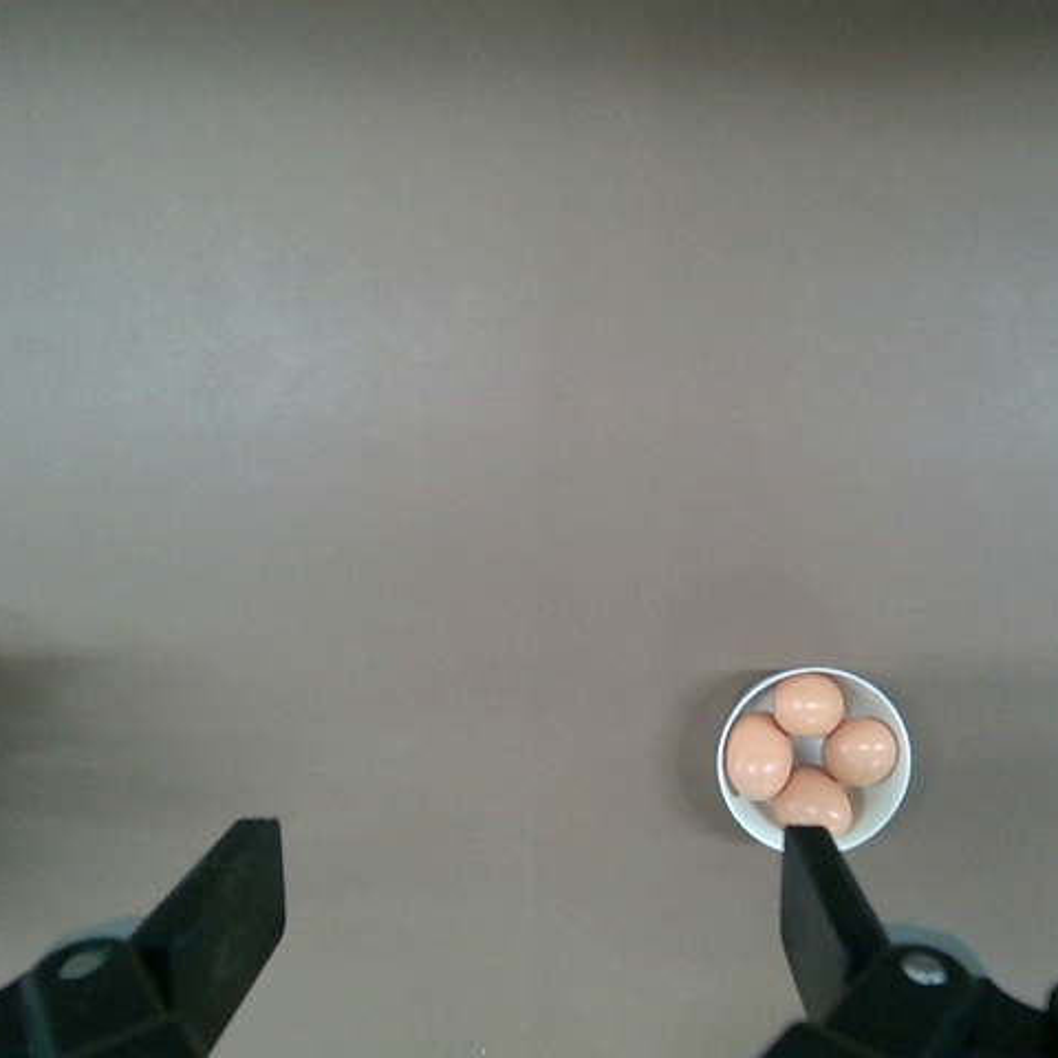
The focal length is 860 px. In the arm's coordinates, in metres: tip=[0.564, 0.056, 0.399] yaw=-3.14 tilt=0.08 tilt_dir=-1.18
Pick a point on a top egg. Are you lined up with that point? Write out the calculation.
Top egg: at (807, 704)
Spot straight below the gripper: (593, 596)
Error right in the image ≈ 0.131 m
Error up in the image ≈ -0.062 m
Image right, in the arm's axes = (cos(yaw), sin(yaw)) = (cos(-3.14), sin(-3.14)) = (-1.000, -0.002)
Image up, in the arm's axes = (-sin(yaw), cos(yaw)) = (0.002, -1.000)
Move = error right · image right + error up · image up = 0.131 · (-1.000, -0.002) + (-0.062) · (0.002, -1.000) = (-0.131, 0.062) m
Goal = tip + move = (0.564, 0.056) + (-0.131, 0.062) = (0.433, 0.118) m
Length of the move = √((-0.131)² + 0.062²) = 0.145 m
Lined up (within 0.02 m)? 0.145 ≥ 0.02, so no
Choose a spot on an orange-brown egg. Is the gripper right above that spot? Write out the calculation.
Orange-brown egg: at (814, 799)
Spot straight below the gripper: (593, 596)
Error right in the image ≈ 0.134 m
Error up in the image ≈ -0.118 m
Image right, in the arm's axes = (cos(yaw), sin(yaw)) = (cos(-3.14), sin(-3.14)) = (-1.000, -0.002)
Image up, in the arm's axes = (-sin(yaw), cos(yaw)) = (0.002, -1.000)
Move = error right · image right + error up · image up = 0.134 · (-1.000, -0.002) + (-0.118) · (0.002, -1.000) = (-0.134, 0.118) m
Goal = tip + move = (0.564, 0.056) + (-0.134, 0.118) = (0.430, 0.174) m
Length of the move = √((-0.134)² + 0.118²) = 0.179 m
Lined up (within 0.02 m)? 0.179 ≥ 0.02, so no
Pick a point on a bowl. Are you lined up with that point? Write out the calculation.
Bowl: at (878, 803)
Spot straight below the gripper: (593, 596)
Error right in the image ≈ 0.177 m
Error up in the image ≈ -0.126 m
Image right, in the arm's axes = (cos(yaw), sin(yaw)) = (cos(-3.14), sin(-3.14)) = (-1.000, -0.002)
Image up, in the arm's axes = (-sin(yaw), cos(yaw)) = (0.002, -1.000)
Move = error right · image right + error up · image up = 0.177 · (-1.000, -0.002) + (-0.126) · (0.002, -1.000) = (-0.177, 0.126) m
Goal = tip + move = (0.564, 0.056) + (-0.177, 0.126) = (0.387, 0.182) m
Length of the move = √((-0.177)² + 0.126²) = 0.217 m
Lined up (within 0.02 m)? 0.217 ≥ 0.02, so no
